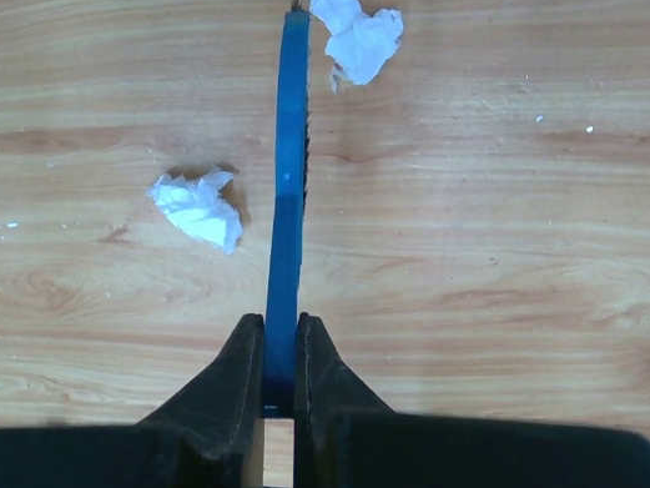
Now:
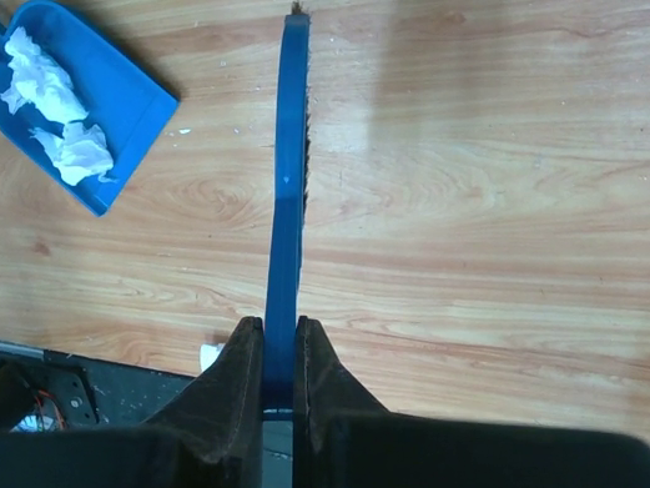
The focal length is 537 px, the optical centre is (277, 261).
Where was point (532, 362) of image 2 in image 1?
hidden
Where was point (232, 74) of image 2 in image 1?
[59, 175]
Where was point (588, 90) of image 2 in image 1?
[358, 202]
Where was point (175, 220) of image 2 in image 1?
[3, 309]
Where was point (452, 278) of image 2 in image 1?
hidden
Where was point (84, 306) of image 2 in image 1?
out of view
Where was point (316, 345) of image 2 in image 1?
on the gripper
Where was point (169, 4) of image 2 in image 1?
out of view
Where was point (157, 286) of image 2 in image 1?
out of view
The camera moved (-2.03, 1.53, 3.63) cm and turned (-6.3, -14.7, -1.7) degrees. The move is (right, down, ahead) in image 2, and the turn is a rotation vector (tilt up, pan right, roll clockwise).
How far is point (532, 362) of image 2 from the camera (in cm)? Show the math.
Same point in image 1: hidden, so can't triangulate
Estimated depth ≈ 32.6 cm
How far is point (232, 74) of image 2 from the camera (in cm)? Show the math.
Same point in image 1: (59, 175)
Lens distortion: small
Without the rotation = (59, 175) rotated by (6.3, 14.7, 1.7) degrees = (208, 116)
Shift in y = 116 − 74 = 42 px
Pixels from centre = 116 − 261 = -145 px
Depth = (focal length × move down − pixels from centre × move ahead) / shift = (537 × 1.53 − (-145) × 3.63) / 42 = (821.61 − (-526.35)) / 42 = 1347.96 / 42 = 32.1 cm
